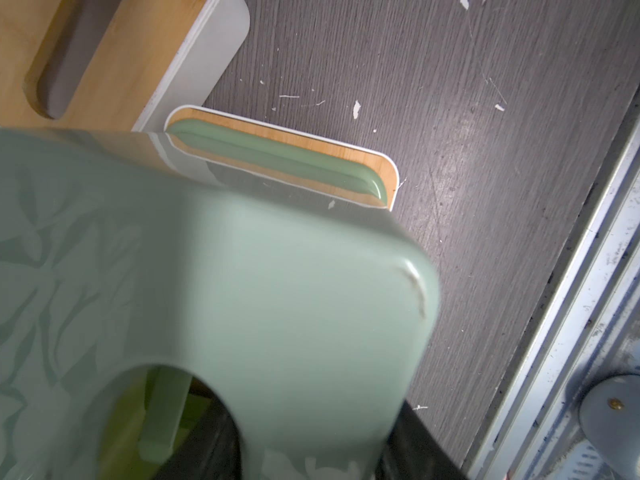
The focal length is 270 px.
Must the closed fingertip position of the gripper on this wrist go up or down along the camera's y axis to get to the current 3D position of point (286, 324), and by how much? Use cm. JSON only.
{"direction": "up", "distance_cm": 3.1}

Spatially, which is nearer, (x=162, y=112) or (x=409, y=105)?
(x=162, y=112)

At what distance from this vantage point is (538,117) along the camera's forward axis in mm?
228

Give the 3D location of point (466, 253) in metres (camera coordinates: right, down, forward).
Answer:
(0.135, 0.011, 0.259)

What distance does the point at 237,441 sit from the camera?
0.07m

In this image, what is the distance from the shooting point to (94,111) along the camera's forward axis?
0.17 meters

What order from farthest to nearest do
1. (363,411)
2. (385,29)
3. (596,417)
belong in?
1. (596,417)
2. (385,29)
3. (363,411)

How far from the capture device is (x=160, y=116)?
0.18 meters

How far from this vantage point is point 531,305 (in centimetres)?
27.4

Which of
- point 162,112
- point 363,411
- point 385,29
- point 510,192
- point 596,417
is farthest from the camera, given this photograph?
point 596,417

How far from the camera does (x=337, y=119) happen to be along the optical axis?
0.23 m

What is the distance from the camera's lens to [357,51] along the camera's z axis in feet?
0.70

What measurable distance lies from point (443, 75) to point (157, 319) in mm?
253

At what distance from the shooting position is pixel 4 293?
0.170ft

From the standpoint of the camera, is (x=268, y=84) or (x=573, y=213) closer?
(x=268, y=84)

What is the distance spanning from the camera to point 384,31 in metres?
0.21

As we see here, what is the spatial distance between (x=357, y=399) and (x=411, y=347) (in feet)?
0.05

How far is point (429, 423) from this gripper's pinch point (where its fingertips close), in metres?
0.29

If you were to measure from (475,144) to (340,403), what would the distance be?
24.0 centimetres

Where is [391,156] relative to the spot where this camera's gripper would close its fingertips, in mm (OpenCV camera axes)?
(67, -115, 138)

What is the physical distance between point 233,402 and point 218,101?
0.745ft

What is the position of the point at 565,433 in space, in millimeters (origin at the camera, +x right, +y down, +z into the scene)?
(263, 195, 313)

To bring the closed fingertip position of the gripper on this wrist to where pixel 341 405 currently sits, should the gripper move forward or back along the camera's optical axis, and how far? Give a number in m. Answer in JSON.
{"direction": "back", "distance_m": 0.036}

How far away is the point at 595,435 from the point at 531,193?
0.23 metres

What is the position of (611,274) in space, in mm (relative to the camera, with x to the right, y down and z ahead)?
(266, 29, 264)

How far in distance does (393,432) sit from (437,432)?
31.0 centimetres

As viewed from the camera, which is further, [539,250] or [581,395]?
[581,395]
